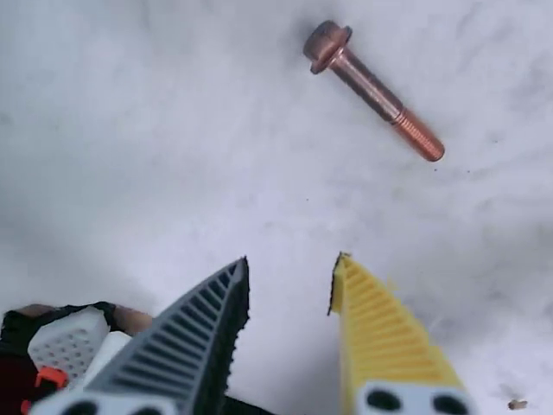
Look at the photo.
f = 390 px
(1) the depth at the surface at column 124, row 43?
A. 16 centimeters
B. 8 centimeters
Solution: A.
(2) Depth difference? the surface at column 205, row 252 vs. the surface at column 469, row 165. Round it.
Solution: 4 centimeters
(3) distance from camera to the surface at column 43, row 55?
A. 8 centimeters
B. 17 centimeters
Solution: B.
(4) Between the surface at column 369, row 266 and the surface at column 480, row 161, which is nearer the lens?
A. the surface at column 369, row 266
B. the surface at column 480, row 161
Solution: B.
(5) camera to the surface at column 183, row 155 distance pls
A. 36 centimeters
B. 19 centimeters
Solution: B.
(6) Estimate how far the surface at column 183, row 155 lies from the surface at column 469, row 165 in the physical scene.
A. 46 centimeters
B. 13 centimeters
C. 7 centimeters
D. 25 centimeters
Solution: B.
